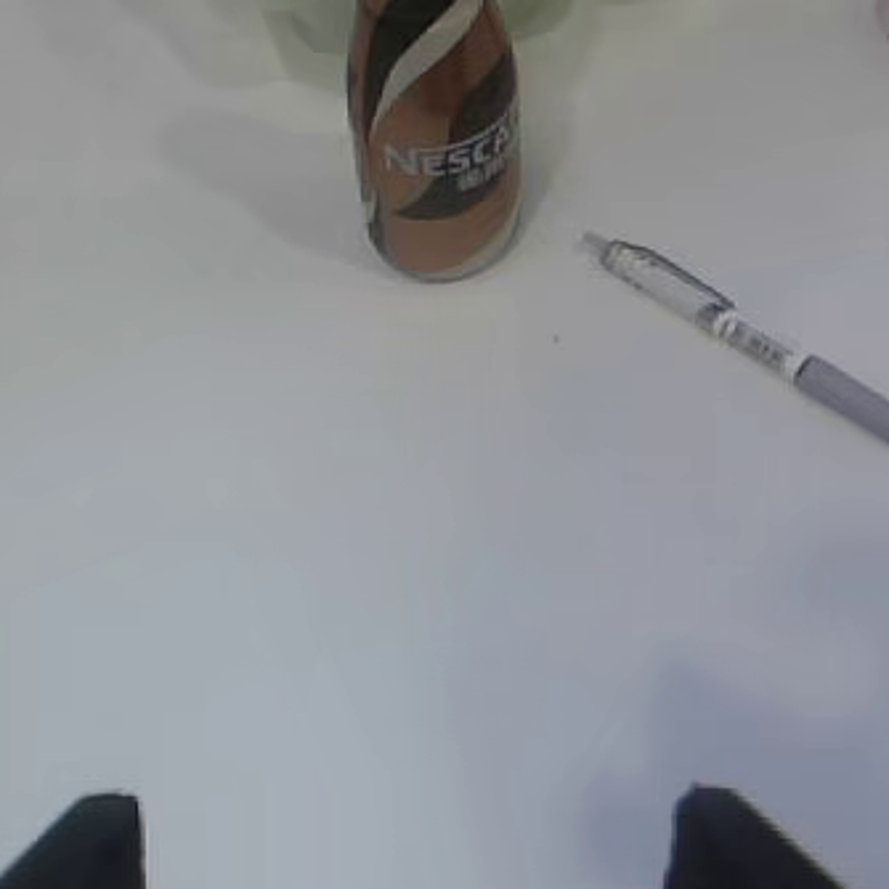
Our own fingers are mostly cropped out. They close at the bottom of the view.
vertical offset, wrist-cam image, gripper line to the coffee at [433, 110]
A: 5 centimetres down
B: 5 centimetres up

B

Along the approach vector, what's the offset from the TCP to the coffee at [433, 110]?
A: 33 centimetres
B: 18 centimetres

A

The coffee at [433, 110] right of the gripper?
A: No
B: Yes

B

